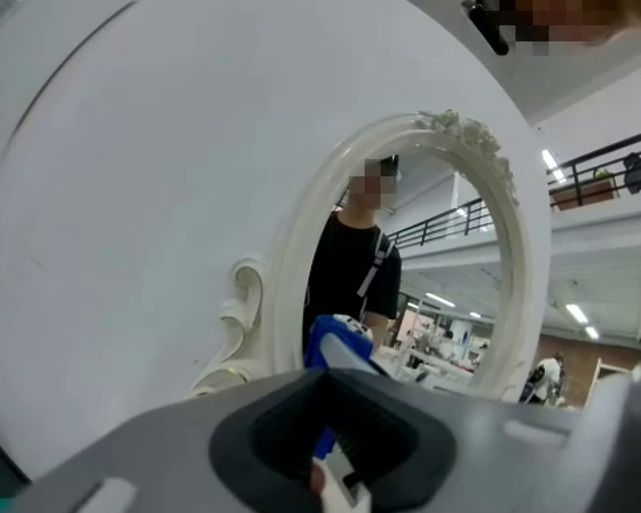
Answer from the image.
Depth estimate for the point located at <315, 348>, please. It's 9.2 inches away.
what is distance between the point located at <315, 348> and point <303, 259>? Just about 4.3 inches.
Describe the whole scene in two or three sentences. A white oval mirror with decorative carving stands against a white surface, reflecting a person in a black T-shirt with a strap over one shoulder. Behind it is a large indoor space with ceiling lights and an upper level with a dark railing. Dark and grey gripper parts fill the bottom of the view, and faces are blurred out with pixelation.
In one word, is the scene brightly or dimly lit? Brightly
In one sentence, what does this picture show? A gripper is in front of an oval mirror with an ornate white frame, which reflects a person in a black T-shirt and the large room around them.
